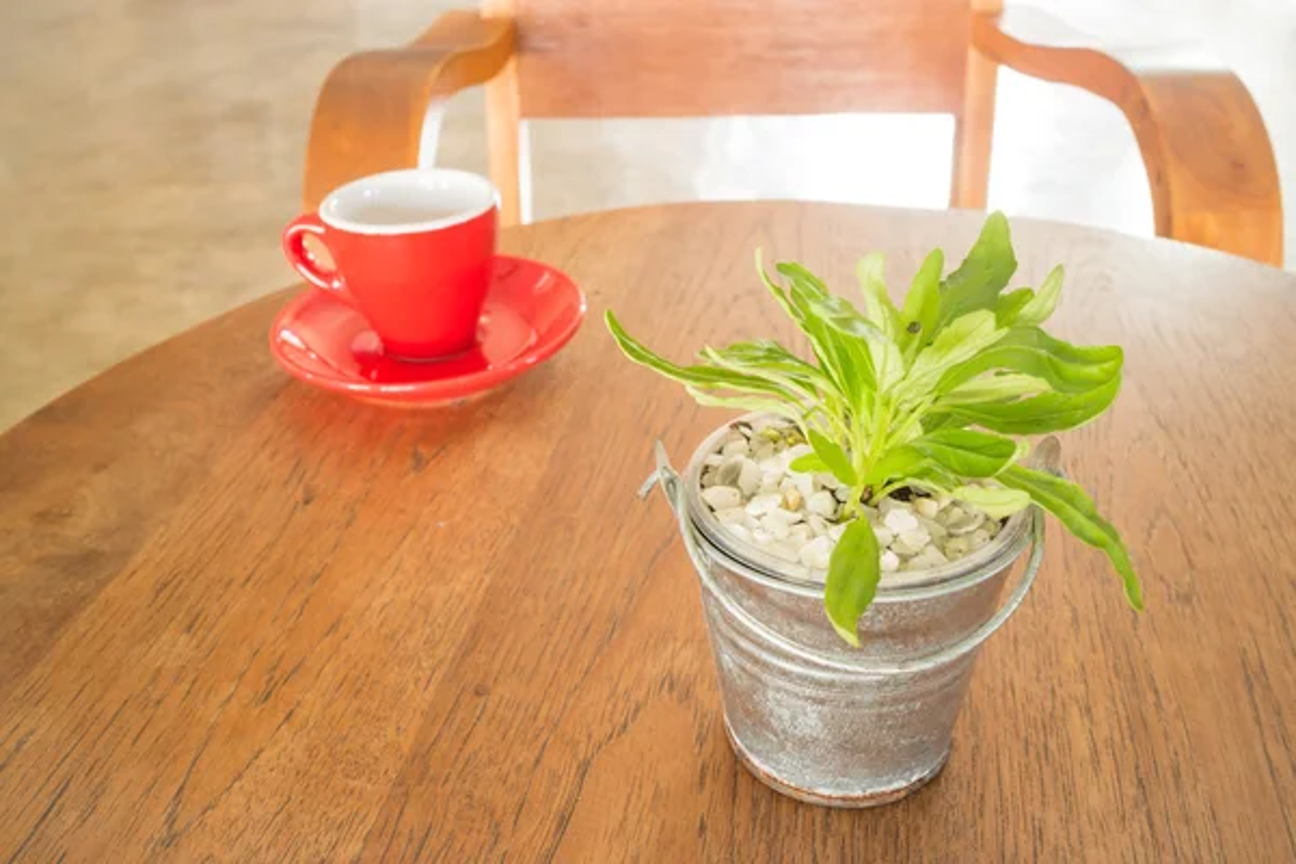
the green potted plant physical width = 0.182 meters.
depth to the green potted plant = 0.630 meters.
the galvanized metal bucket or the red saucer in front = The galvanized metal bucket.
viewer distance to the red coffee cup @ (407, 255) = 0.868 meters.
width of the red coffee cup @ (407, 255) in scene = 0.077 meters.
